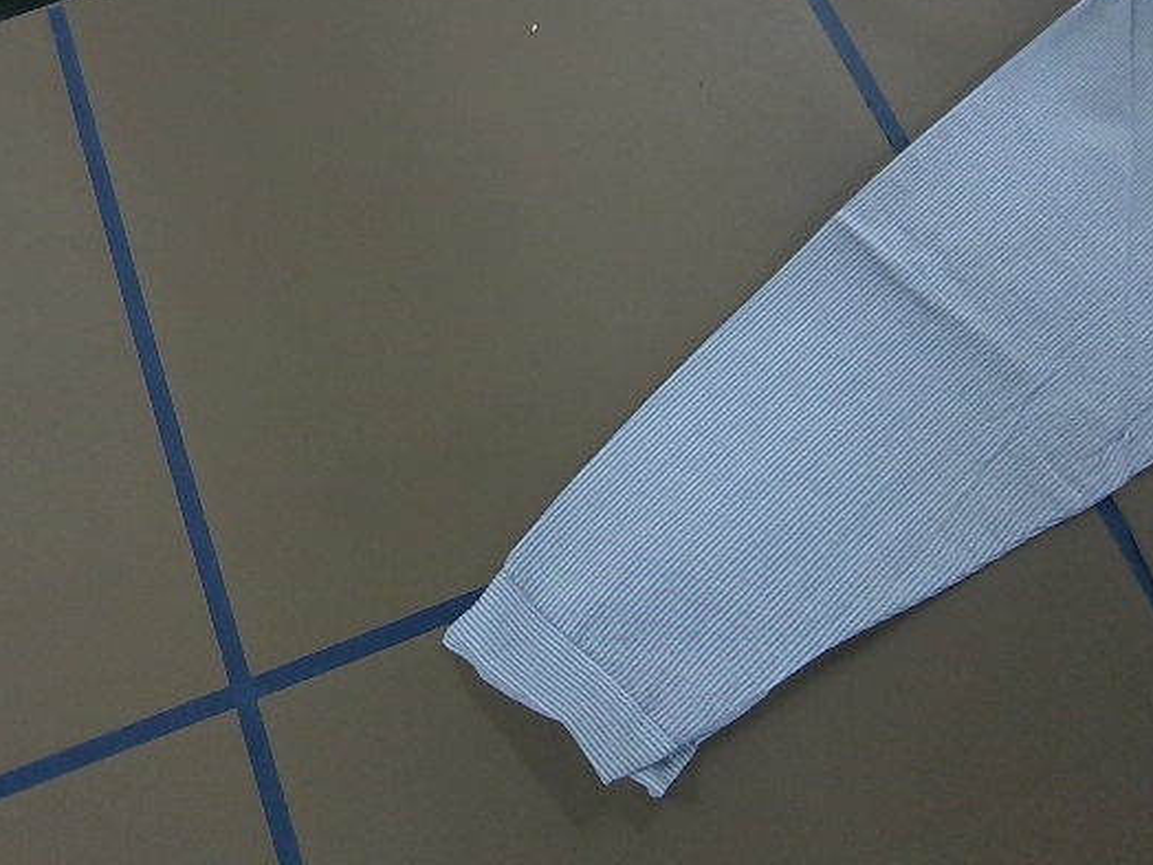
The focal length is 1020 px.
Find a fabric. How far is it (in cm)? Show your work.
Location: (964, 364)
Edge pixels: (799, 255), (1044, 529)
Size in the image = sqrt((1044 - 799)^2 + (529 - 255)^2) = 368 px
Real size: about 17.0 cm
Distance from the camera = focal length * real size / size in the image = 1020 * 17.0 / 368 = 47.1 cm
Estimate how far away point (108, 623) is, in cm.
48.1
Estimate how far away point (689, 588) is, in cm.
46.7
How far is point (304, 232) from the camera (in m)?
0.538
